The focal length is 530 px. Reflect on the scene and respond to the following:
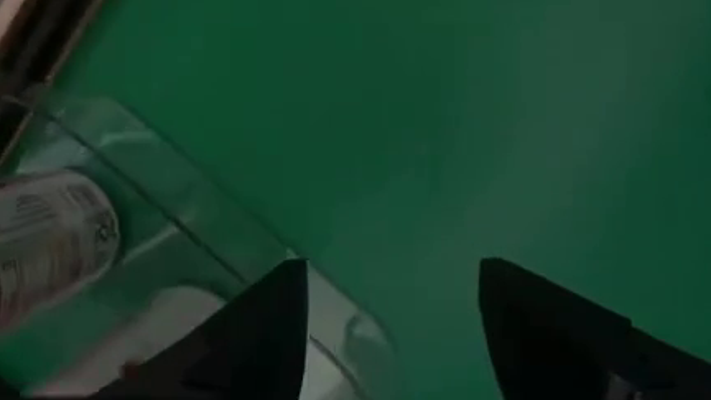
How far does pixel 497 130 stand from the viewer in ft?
0.858

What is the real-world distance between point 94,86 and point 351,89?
13.5cm

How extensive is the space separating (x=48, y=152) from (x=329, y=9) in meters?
0.169

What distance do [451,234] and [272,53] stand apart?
0.128 metres

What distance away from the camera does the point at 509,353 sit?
9.1cm

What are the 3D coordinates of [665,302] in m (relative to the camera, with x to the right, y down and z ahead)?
(0.156, 0.051, 0.271)

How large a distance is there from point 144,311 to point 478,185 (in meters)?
0.179

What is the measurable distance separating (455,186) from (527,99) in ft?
0.178

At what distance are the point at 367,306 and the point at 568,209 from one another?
0.113 metres

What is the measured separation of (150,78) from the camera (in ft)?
0.890

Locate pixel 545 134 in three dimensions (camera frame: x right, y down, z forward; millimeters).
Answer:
(92, -32, 260)

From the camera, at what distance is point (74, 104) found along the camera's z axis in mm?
276

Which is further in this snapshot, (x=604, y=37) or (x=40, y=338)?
(x=40, y=338)

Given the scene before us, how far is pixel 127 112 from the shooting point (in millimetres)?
275

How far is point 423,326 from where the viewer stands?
28.3cm

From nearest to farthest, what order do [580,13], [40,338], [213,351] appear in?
[213,351]
[580,13]
[40,338]

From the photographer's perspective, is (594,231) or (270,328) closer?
(270,328)

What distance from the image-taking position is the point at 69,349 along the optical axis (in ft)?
0.997

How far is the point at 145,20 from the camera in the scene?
26.6 centimetres

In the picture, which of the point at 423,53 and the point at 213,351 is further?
the point at 423,53

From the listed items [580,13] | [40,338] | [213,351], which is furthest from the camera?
[40,338]

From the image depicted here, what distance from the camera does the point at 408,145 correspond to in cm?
26.6

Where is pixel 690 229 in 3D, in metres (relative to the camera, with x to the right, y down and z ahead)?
(0.164, 0.015, 0.264)
